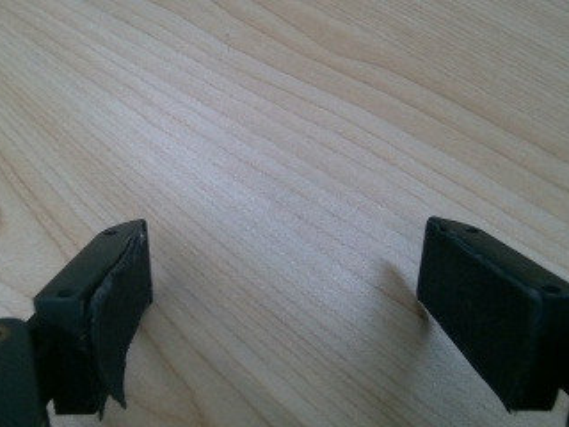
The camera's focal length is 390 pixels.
[request] Compare the depth of pixel [512, 107] and pixel [80, 173]; which is closer to the camera?
[reply] Pixel [80, 173]
[request] Depth estimate for pixel [450, 182], please. Measure in cm. Round it.
[reply] 13 cm
[request] how far between pixel [80, 173] and pixel [383, 139]
Measure in cm. Round it.
[reply] 10 cm
[request] how far is pixel [512, 107] from pixel [450, 182] in real life
Measure in cm. Round it.
[reply] 4 cm
[request] Is pixel [160, 326] or pixel [383, 139] the nearer one?
[reply] Pixel [160, 326]
[request] Could you estimate how far pixel [367, 410] is from the camera? Measure in cm. Round it.
[reply] 10 cm
[request] I want to know how far pixel [48, 255] is from the camera. Measure in cm. Round it.
[reply] 10 cm
